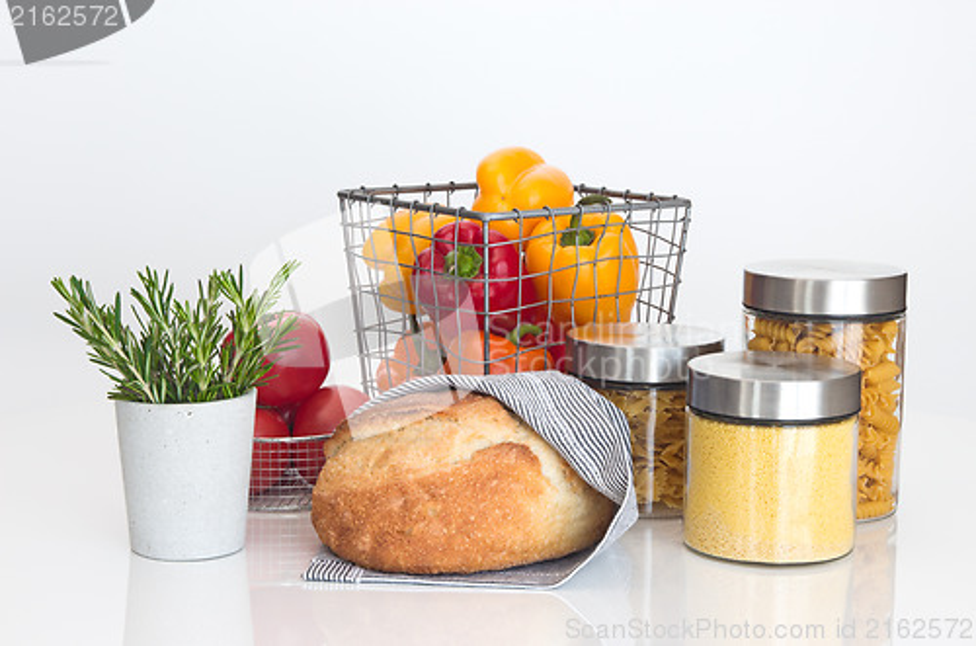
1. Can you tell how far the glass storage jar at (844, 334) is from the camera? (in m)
About 1.42 metres
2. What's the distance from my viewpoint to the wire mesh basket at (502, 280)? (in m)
About 1.44 metres
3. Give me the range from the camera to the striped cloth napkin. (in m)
About 1.34 metres
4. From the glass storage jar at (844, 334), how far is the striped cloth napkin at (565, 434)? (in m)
About 0.21 metres
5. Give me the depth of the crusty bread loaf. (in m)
About 1.31 metres
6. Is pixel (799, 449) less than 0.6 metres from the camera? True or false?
False
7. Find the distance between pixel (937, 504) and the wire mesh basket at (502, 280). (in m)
About 0.34 metres
